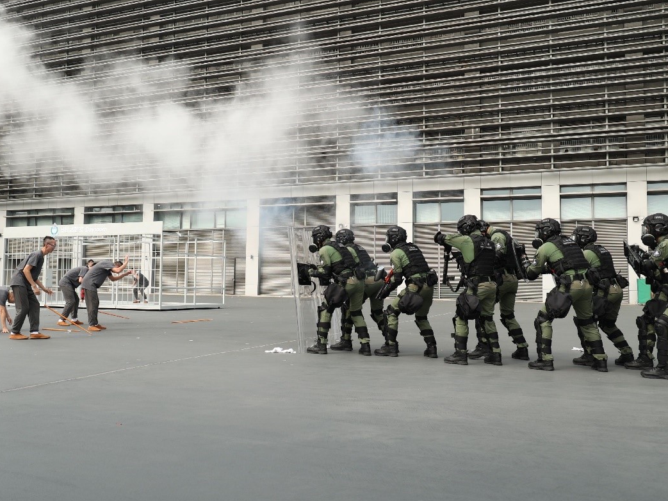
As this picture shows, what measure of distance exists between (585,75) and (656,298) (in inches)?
870

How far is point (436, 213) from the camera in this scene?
1102 inches

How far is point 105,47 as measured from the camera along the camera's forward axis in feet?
110

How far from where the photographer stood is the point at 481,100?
2750 centimetres

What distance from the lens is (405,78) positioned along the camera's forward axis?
28523 mm

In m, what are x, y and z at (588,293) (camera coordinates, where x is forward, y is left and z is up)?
(6.80, -2.83, -0.48)

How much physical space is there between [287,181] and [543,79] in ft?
41.3

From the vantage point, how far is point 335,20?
30.4m

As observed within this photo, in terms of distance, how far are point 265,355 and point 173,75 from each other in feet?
91.5

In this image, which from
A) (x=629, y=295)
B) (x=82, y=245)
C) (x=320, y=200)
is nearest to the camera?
(x=82, y=245)

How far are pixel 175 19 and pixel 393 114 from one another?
13.6 m

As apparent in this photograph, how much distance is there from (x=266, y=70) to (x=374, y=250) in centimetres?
1059

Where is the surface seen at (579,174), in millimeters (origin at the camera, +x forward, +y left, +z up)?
(25901, -10373, 3209)

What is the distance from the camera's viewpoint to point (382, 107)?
2853 centimetres

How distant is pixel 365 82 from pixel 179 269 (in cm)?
1306

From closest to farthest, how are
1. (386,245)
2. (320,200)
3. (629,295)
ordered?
(386,245)
(629,295)
(320,200)

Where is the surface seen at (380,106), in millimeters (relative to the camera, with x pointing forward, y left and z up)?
(28558, -2148, 6725)

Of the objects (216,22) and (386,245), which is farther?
(216,22)

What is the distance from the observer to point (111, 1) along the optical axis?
114 feet

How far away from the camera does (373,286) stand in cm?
863

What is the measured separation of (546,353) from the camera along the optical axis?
679cm

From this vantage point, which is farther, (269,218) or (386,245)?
(269,218)
